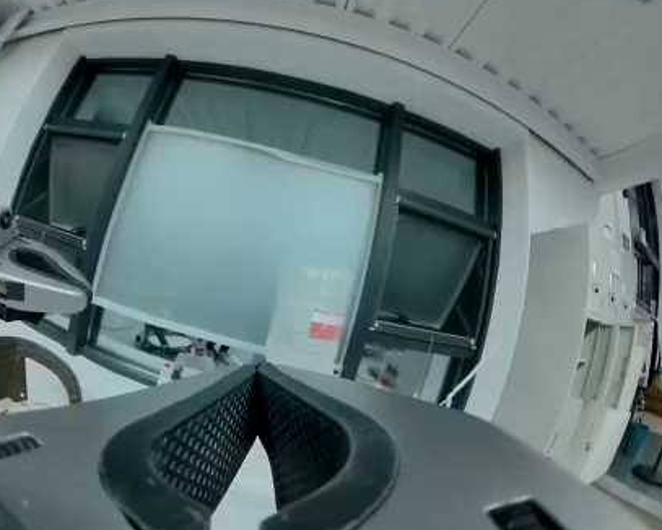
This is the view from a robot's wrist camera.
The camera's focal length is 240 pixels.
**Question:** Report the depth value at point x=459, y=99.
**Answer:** around 1376 millimetres

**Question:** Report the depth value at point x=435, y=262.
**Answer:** around 1734 millimetres

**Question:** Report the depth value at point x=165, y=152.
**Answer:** around 1201 millimetres

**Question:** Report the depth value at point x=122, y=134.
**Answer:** around 1053 millimetres

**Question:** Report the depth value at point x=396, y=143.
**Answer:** around 1480 millimetres

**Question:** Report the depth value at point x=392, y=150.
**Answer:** around 1471 millimetres

